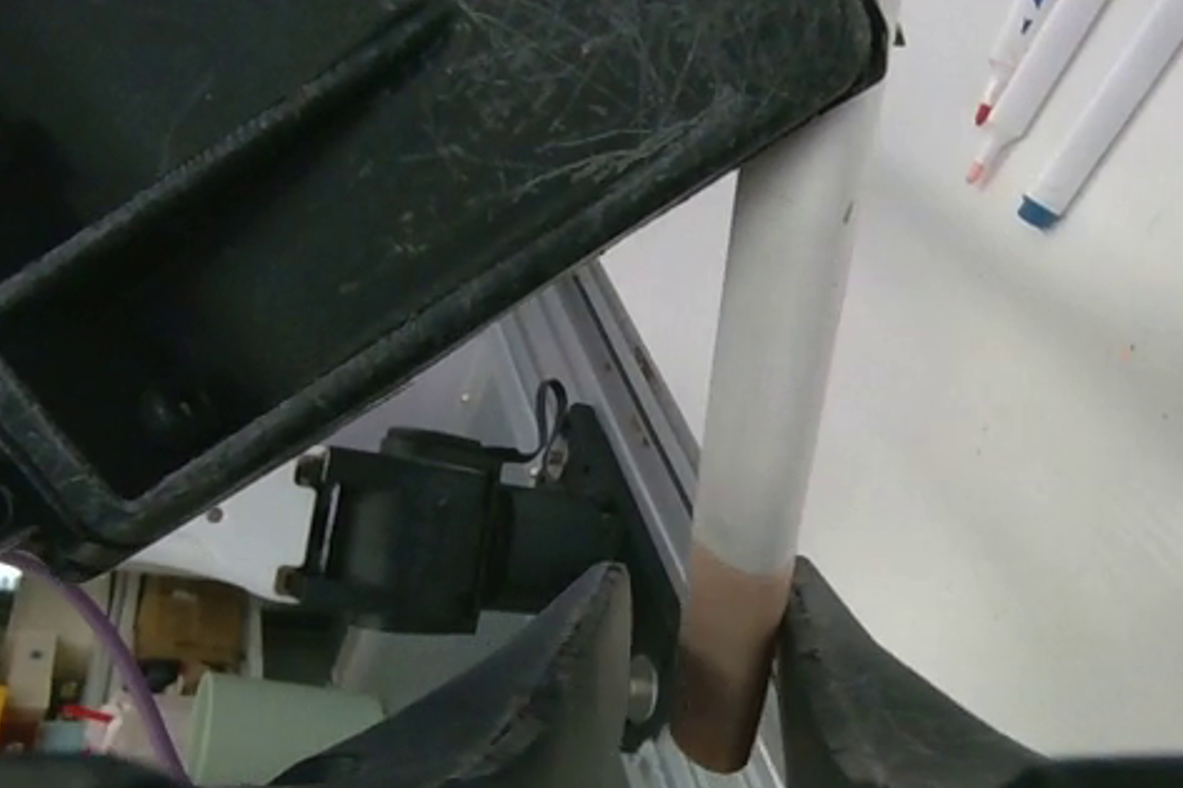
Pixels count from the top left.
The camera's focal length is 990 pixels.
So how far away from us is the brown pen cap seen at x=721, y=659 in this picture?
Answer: The depth of the brown pen cap seen at x=721, y=659 is 118 mm.
